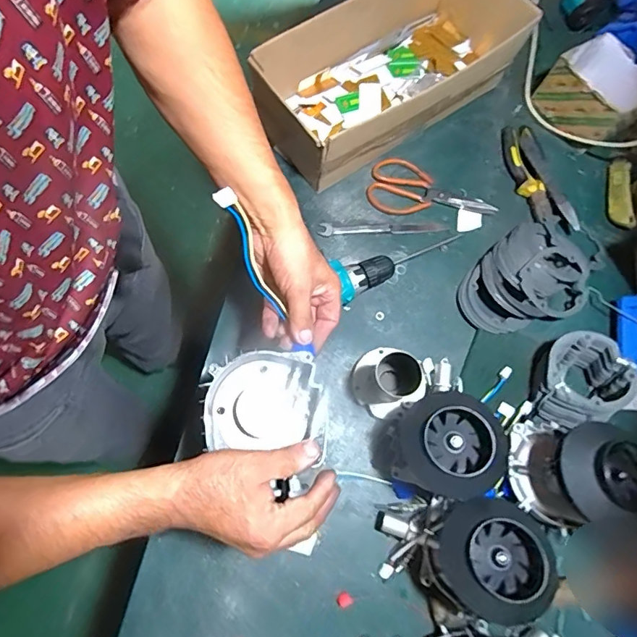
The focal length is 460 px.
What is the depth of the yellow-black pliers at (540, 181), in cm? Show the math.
Edges: (511, 126), (569, 232)
Physical size parallel to the image plane ≈ 19.7 cm
Apparent size = √((569 - 511)² + (232 - 126)²) = 121 px
Distance from the camera = focal length · physical size / apparent size = 460 · 19.7 / 121 = 74.9 cm
